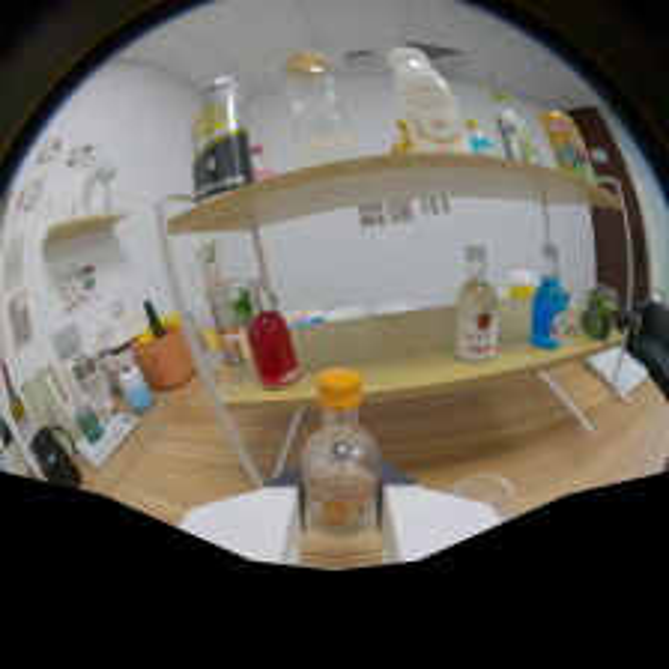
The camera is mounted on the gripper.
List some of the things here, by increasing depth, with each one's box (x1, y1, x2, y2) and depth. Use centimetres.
1. clear glass cup: [451, 475, 514, 520]; 16.5 cm
2. blue liquid bottle: [532, 245, 567, 349]; 17.4 cm
3. clear glass bottle: [457, 245, 499, 361]; 18.4 cm
4. red liquid bottle: [245, 287, 299, 388]; 21.1 cm
5. clear glass bottle: [251, 143, 275, 182]; 26.3 cm
6. orange storage basket: [131, 329, 194, 391]; 58.8 cm

